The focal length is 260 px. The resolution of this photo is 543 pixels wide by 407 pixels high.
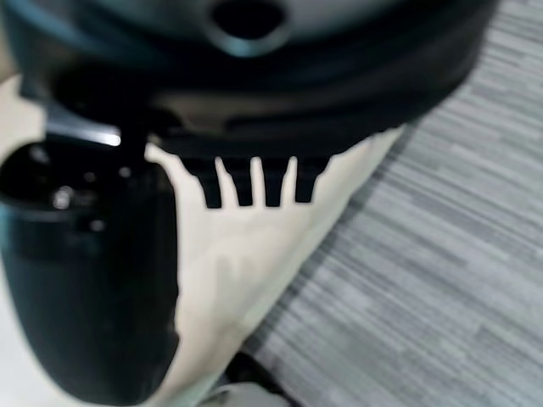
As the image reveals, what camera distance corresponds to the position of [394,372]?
64.0cm

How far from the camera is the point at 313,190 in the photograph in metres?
0.13

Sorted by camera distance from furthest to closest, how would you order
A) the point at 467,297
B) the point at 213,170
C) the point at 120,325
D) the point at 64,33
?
1. the point at 467,297
2. the point at 213,170
3. the point at 120,325
4. the point at 64,33

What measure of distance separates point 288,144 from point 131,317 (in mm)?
61

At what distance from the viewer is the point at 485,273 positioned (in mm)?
706

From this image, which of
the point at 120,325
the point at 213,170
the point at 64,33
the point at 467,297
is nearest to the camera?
the point at 64,33

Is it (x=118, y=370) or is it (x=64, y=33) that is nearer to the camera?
(x=64, y=33)

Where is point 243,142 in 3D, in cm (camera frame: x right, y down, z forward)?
(-0.7, -1.9, 7.1)

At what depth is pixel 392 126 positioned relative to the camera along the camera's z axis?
65 millimetres

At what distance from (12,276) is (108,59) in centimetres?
4.8

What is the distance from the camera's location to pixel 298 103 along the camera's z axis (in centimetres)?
5.4

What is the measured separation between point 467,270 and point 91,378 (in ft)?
2.92

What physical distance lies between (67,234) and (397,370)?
2.606 feet

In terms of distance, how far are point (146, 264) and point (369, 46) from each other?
6.7cm

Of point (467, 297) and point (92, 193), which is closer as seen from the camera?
point (92, 193)

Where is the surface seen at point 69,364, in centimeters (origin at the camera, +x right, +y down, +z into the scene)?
(-5.1, 3.9, 6.4)

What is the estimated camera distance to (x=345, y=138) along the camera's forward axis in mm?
69

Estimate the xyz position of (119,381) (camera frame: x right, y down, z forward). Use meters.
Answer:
(-0.043, 0.048, 0.072)

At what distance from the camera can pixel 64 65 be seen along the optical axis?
0.05 meters

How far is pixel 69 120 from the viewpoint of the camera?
55 mm

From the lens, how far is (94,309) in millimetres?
58

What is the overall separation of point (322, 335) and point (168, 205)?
729 millimetres
